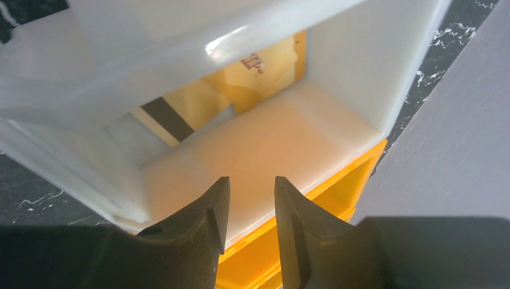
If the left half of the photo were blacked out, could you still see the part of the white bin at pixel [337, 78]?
Yes.

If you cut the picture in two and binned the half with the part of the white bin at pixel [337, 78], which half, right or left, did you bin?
Right.

